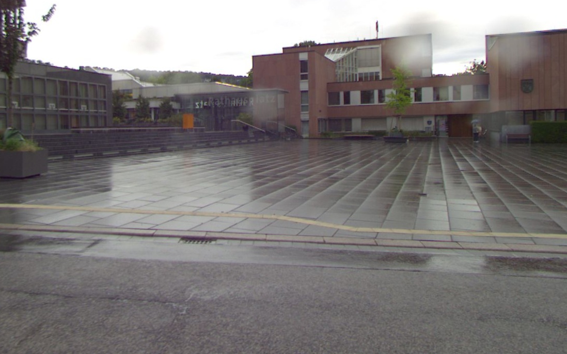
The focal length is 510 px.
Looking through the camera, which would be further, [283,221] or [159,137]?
[159,137]

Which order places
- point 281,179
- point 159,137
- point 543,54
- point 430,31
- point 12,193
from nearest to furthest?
point 12,193
point 281,179
point 159,137
point 543,54
point 430,31

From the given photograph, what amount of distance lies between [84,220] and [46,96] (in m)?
23.1

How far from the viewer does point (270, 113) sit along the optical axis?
5938cm

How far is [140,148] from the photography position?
25269 mm

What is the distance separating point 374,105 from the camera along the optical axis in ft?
205

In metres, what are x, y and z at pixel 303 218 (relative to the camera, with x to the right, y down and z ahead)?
(0.32, 0.68, 9.25)

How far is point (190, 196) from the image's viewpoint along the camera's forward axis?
36.0 ft

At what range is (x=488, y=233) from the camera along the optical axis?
28.0ft

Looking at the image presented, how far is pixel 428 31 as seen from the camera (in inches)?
2781

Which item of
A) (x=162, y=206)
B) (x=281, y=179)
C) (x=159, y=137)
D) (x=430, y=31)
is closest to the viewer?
(x=162, y=206)

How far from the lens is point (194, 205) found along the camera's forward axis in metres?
10.1

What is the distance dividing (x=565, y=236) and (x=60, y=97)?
2790 cm

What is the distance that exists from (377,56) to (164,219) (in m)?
67.6

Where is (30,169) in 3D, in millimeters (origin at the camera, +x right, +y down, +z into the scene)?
(-6908, -171, 13250)

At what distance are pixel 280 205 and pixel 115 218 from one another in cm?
334

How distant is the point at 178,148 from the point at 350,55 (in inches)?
2089

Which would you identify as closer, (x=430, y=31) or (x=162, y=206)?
(x=162, y=206)

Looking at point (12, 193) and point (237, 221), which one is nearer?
point (237, 221)

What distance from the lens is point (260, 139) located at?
140 feet

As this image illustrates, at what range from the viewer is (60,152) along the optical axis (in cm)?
1991

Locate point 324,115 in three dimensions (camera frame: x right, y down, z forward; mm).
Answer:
(4729, -7076, 61745)

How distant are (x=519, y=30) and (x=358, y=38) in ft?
66.0
